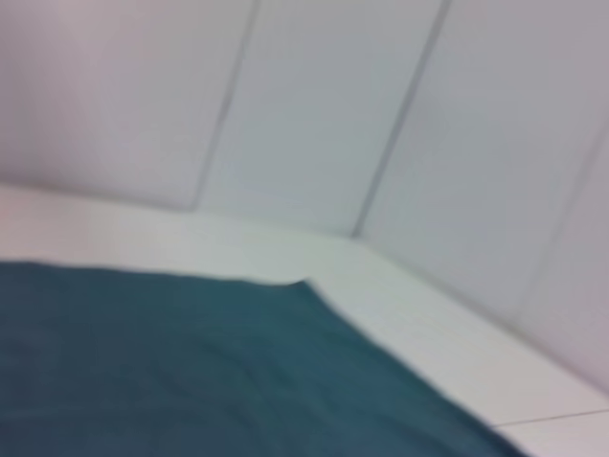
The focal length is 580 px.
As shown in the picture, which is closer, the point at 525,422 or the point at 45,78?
the point at 525,422

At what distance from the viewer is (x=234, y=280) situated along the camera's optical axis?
765 millimetres

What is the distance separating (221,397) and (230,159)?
1.867 ft

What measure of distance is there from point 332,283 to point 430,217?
0.849ft

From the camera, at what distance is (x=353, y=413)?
1.740ft

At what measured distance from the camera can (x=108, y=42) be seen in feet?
2.665

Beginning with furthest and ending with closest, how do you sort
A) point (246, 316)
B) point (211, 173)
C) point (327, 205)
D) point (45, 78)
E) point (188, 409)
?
point (327, 205)
point (211, 173)
point (45, 78)
point (246, 316)
point (188, 409)

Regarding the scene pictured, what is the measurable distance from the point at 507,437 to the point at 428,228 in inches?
20.20

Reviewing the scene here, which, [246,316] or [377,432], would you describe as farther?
[246,316]

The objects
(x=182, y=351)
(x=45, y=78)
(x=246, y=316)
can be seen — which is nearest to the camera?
(x=182, y=351)

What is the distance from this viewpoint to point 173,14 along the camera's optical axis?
2.779 feet

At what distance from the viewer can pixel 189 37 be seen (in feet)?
2.859

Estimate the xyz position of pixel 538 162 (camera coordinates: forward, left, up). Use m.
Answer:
(0.920, -0.363, 0.103)

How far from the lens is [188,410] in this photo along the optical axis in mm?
447

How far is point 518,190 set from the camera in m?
0.941

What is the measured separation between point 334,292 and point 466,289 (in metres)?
0.263

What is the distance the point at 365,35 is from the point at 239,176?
34.1cm

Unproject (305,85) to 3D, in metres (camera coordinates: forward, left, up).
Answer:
(1.018, -0.002, 0.248)

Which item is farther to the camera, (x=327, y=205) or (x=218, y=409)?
(x=327, y=205)

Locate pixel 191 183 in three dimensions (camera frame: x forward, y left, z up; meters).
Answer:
(0.959, 0.185, 0.074)

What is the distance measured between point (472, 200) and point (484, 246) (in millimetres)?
84

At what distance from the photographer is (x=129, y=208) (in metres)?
0.913

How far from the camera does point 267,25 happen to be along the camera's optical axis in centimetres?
93.5
